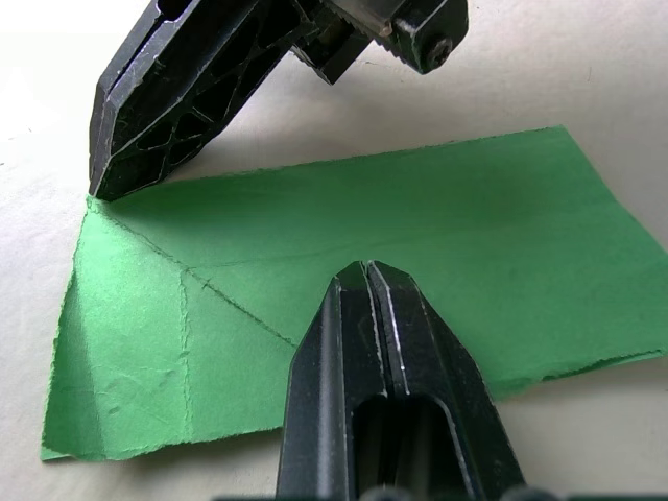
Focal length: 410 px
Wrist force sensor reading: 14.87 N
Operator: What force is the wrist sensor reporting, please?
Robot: 14.87 N
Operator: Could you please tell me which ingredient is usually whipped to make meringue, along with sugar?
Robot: Egg whites
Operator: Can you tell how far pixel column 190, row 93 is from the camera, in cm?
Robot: 9.9 centimetres.
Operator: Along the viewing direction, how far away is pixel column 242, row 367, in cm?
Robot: 9.1 centimetres.
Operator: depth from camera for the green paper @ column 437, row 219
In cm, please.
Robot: 11.2 centimetres.
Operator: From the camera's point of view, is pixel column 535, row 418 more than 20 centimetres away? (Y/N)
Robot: N.
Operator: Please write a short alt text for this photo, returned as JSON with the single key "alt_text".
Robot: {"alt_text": "Two black robot grippers over a creased sheet of green paper on a pale surface"}
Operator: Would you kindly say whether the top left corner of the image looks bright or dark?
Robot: Very bright, washed out
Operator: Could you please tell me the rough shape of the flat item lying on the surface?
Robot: Roughly rectangular
